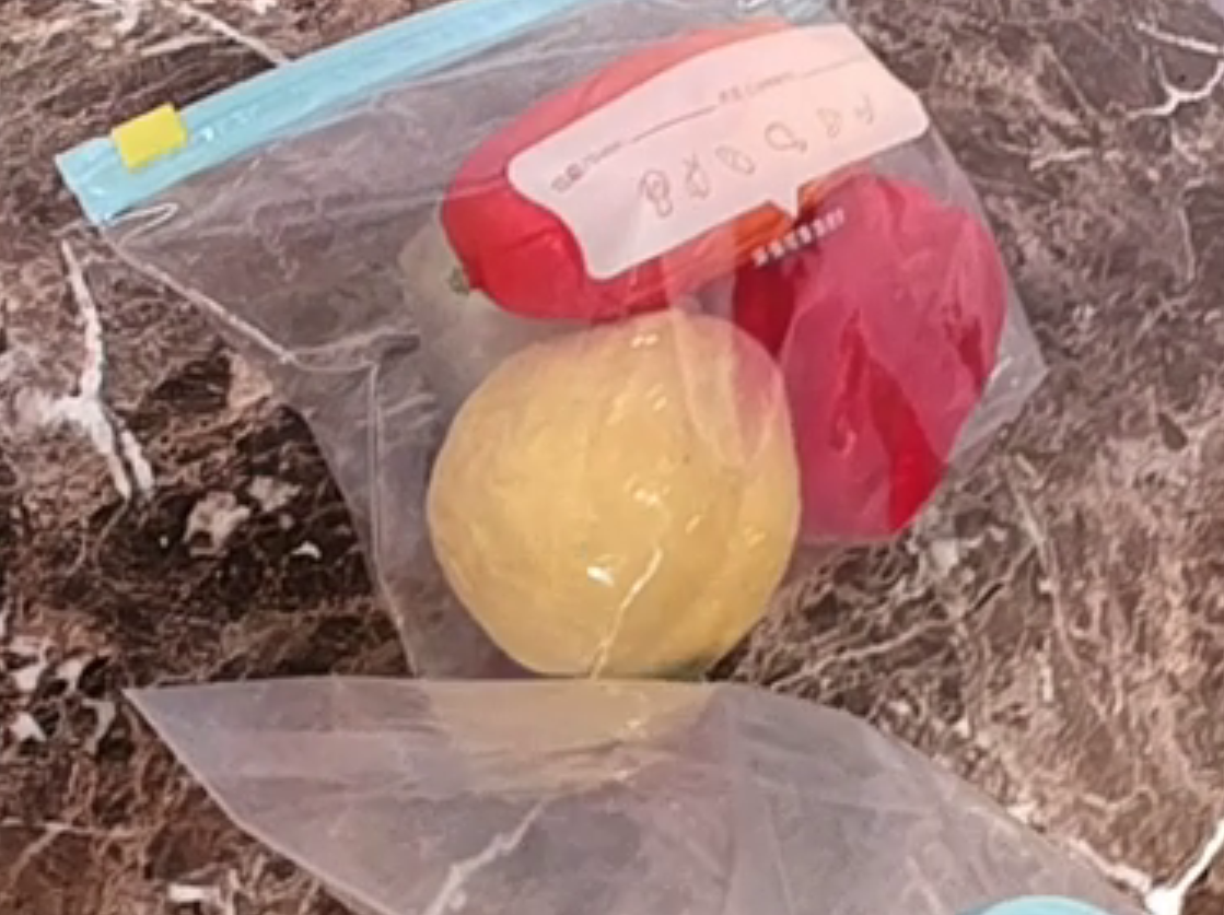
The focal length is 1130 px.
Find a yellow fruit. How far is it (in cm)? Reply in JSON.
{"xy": [612, 500], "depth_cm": 20.4}
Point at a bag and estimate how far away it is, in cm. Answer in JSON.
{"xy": [612, 270], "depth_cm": 20.1}
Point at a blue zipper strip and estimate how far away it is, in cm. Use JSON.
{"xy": [296, 93], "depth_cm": 21.1}
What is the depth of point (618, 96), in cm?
20.9
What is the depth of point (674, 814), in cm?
25.3
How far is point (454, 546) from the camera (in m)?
0.214
